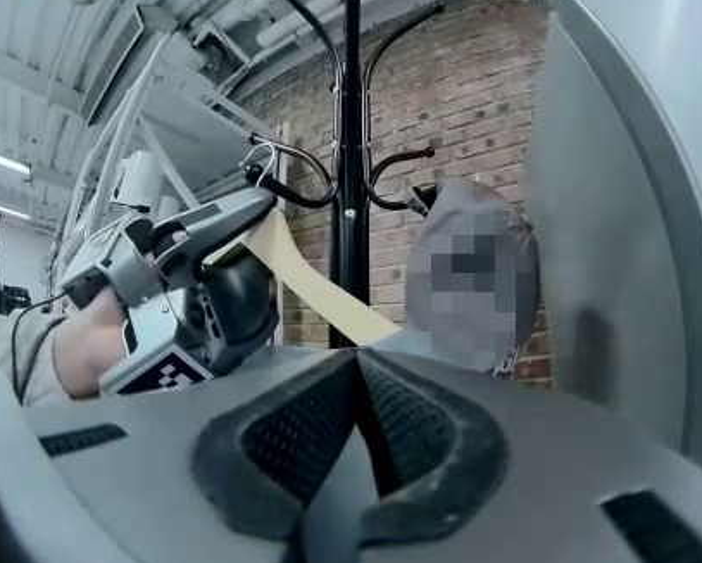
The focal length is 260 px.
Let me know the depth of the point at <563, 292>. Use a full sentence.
Relative to the camera, the point at <563, 292> sits at a depth of 15.8 in.
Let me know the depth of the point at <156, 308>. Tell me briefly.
The scene depth at the point at <156, 308> is 5.8 in.
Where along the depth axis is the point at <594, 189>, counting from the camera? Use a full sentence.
The point at <594, 189> has a depth from the camera of 8.3 in.
